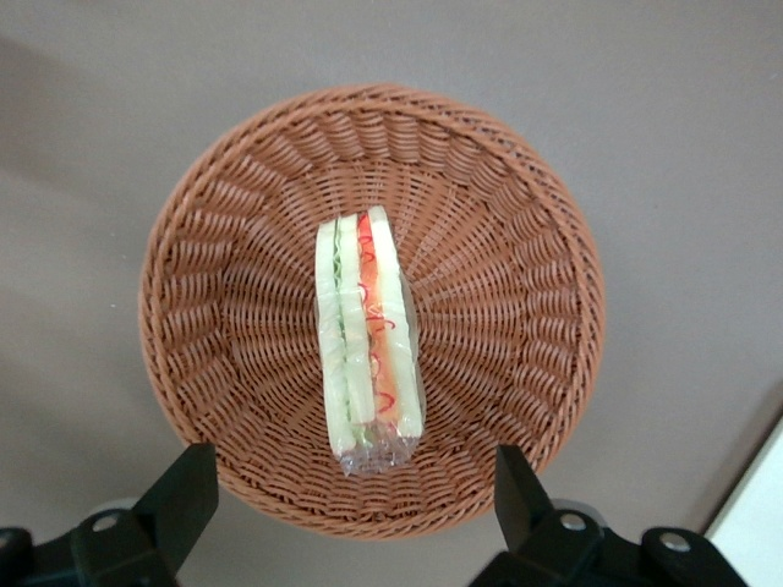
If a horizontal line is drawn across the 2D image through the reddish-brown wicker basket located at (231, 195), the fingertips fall below it.
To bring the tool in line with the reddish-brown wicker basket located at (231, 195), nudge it left.
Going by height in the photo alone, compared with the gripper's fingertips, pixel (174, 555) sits lower.
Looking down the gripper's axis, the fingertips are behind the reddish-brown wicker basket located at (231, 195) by 159 mm.
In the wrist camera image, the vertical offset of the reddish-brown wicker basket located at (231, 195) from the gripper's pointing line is 95 mm up.
